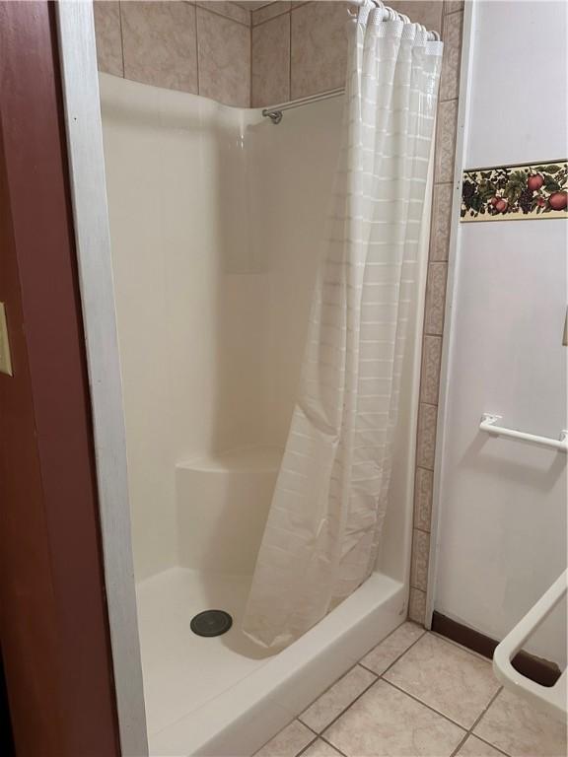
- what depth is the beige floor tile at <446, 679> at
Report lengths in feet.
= 5.8
